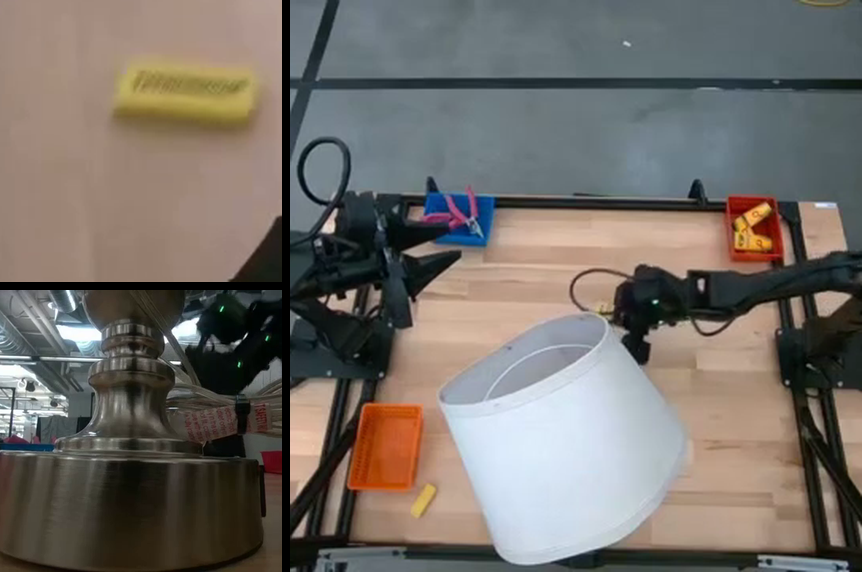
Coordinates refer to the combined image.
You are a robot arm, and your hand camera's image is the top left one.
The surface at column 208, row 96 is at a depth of 20 centimetres.
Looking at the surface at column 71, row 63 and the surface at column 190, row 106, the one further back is the surface at column 71, row 63.
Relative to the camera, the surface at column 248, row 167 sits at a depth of 19 centimetres.
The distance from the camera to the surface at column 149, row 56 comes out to 23 centimetres.
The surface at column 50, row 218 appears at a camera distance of 21 centimetres.
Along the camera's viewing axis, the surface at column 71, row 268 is 20 centimetres out.
